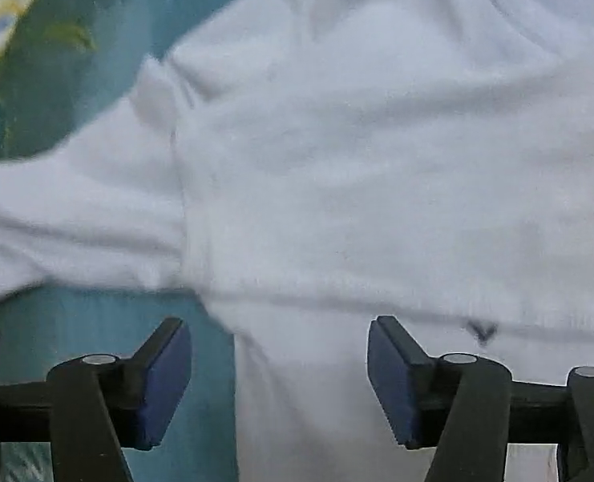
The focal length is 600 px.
the depth at the pale T-shirt at (528, 128)? No need to be exact.
About 0.20 meters from the camera.
the depth at the point at (357, 154)? No need to be exact.
About 0.22 meters from the camera.
the depth at the point at (93, 97)? No need to be exact.
About 0.31 meters from the camera.
the depth at the point at (402, 74)? No need to be exact.
About 0.21 meters from the camera.
the depth at the point at (283, 344)? No need to be exact.
About 0.23 meters from the camera.
the depth at the point at (228, 379)? No need to be exact.
About 0.25 meters from the camera.
How far into the scene is the point at (341, 126), counting from the camera? No need to be exact.
About 0.22 meters.
Give me the depth of the point at (104, 347). No need to be exact.
That's 0.28 meters.
